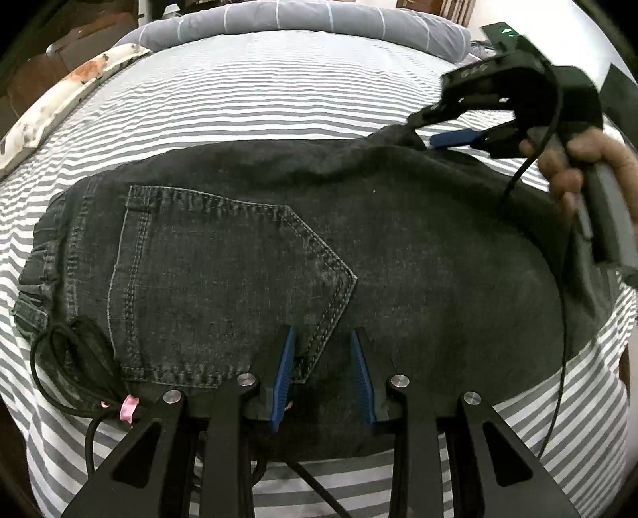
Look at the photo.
- Could you estimate how far the spot at (x=125, y=283) is from the camera? Tell me briefly.
- 11.2 cm.
- Please identify which of the spot at (x=298, y=314) and the spot at (x=289, y=120) is nearest the camera. Tell me briefly.
- Closer: the spot at (x=298, y=314)
- What is the distance between the spot at (x=231, y=93) and the spot at (x=256, y=447), measured point to point? Tell me briefly.
- I get 34.9 cm.
- From this vantage point, how far off is the spot at (x=256, y=447)? Tell me briefly.
- 9.8 cm or so.
